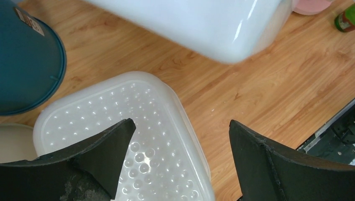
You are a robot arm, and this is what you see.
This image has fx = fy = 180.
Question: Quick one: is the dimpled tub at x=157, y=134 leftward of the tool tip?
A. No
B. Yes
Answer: B

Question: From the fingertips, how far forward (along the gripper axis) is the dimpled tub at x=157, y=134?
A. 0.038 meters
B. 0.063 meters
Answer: B

